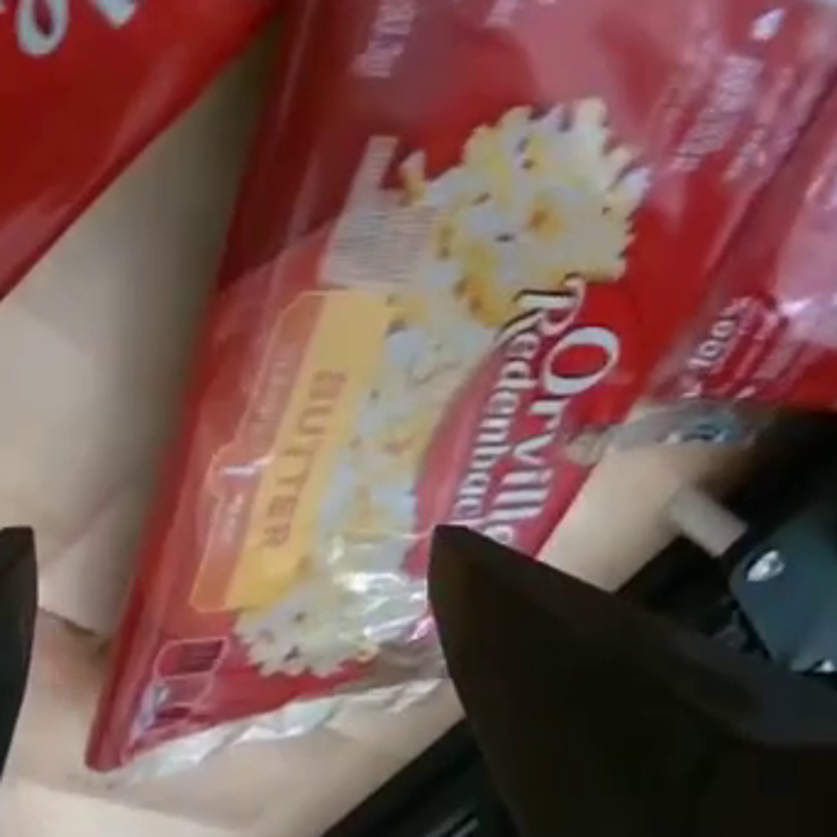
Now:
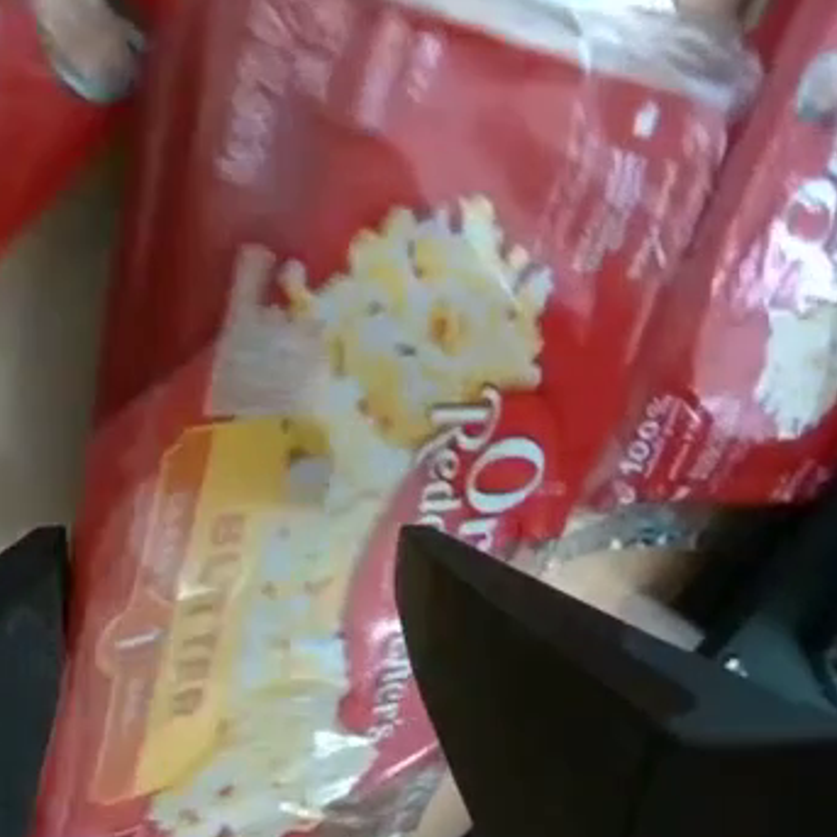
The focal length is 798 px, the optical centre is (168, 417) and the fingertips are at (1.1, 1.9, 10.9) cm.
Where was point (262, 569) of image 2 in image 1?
[352, 425]
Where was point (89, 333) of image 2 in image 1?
[207, 215]
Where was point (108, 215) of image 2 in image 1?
[246, 108]
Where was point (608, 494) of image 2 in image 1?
[674, 387]
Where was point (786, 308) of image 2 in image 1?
out of view
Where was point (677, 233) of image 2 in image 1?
[781, 137]
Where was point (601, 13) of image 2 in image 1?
out of view
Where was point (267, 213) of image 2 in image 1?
[396, 105]
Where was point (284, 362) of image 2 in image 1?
[395, 242]
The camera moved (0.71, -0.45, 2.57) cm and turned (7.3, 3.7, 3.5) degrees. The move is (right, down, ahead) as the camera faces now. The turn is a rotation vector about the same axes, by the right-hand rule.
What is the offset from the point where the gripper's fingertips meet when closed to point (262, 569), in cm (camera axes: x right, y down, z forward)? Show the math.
In image 1: (352, 425)
Lens distortion: small
Corrected for the turn = (352, 425) rotated by (-7.3, -3.7, -3.5) degrees = (303, 517)
Shift in y = 517 - 569 = -52 px
Pixels from centre = 517 - 417 = 100 px
Depth = (focal length * move down - pixels from centre * move ahead) / shift = (798 * (-0.45) - 100 * 2.57) / (-52) = (-359.1 - 257) / (-52) = -616.1 / (-52) = 11.8 cm
Right of the camera = (x - centre x) * depth / focal length = (262 - 168) * 11.8 / 798 = 1.4 cm
Down from the camera = (y - centre y) * depth / focal length = (569 - 417) * 11.8 / 798 = 2.2 cm
Offset = (right, down, depth) - fingertips = (1.4, 2.2, 11.8) - (1.1, 1.9, 10.9) = (0.3, 0.3, 0.9) cm
Between the fingers? maybe
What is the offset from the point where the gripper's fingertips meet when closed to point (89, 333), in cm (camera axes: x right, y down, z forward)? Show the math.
In image 1: (207, 215)
Lens distortion: small
Corrected for the turn = (207, 215) rotated by (-7.3, -3.7, -3.5) degrees = (146, 320)
Shift in x = 146 - 89 = 57 px
Pixels from centre = 146 - 168 = -22 px
Depth = (focal length * move right - pixels from centre * move ahead) / shift = (798 * 0.71 - (-22) * 2.57) / 57 = (566.58 - (-56.54)) / 57 = 623.12 / 57 = 10.9 cm
Right of the camera = (x - centre x) * depth / focal length = (89 - 168) * 10.9 / 798 = -1.1 cm
Down from the camera = (y - centre y) * depth / focal length = (333 - 417) * 10.9 / 798 = -1.1 cm
Offset = (right, down, depth) - fingertips = (-1.1, -1.1, 10.9) - (1.1, 1.9, 10.9) = (-2.2, -3.0, 0.0) cm
Between the fingers? no
